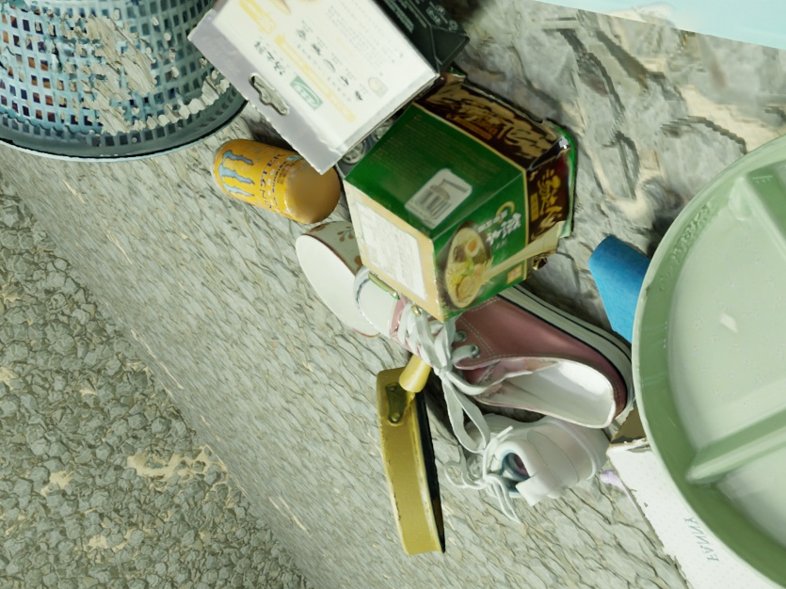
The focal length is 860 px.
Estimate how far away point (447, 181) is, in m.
0.493
